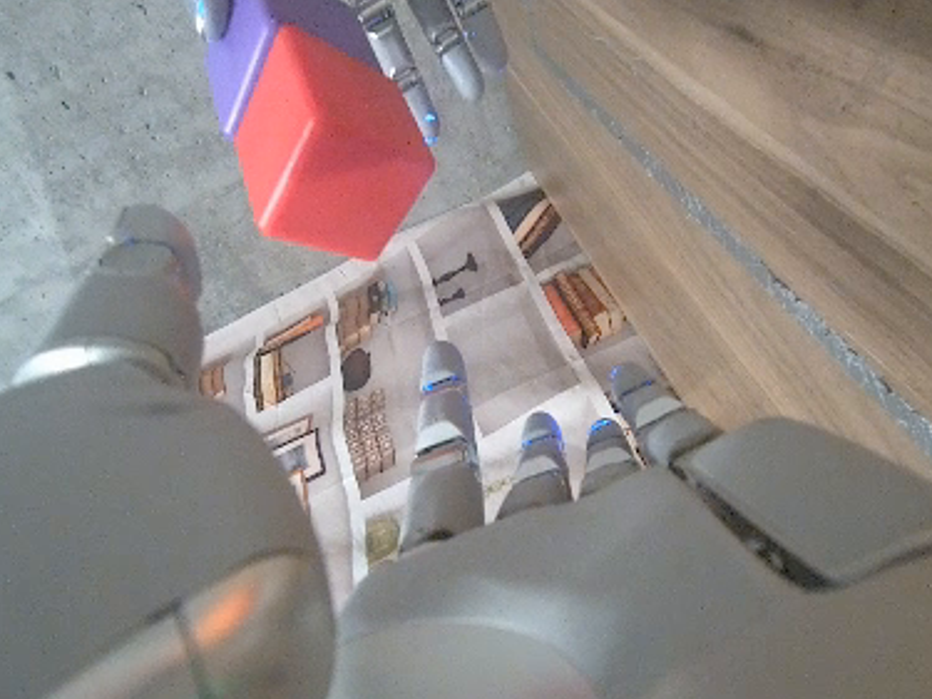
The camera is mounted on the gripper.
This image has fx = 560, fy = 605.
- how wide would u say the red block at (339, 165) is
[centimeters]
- 5.5 cm
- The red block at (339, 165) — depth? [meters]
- 0.150 m
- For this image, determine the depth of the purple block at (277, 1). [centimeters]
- 16.7 cm
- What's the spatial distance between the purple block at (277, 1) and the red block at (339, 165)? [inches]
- 2.3 in
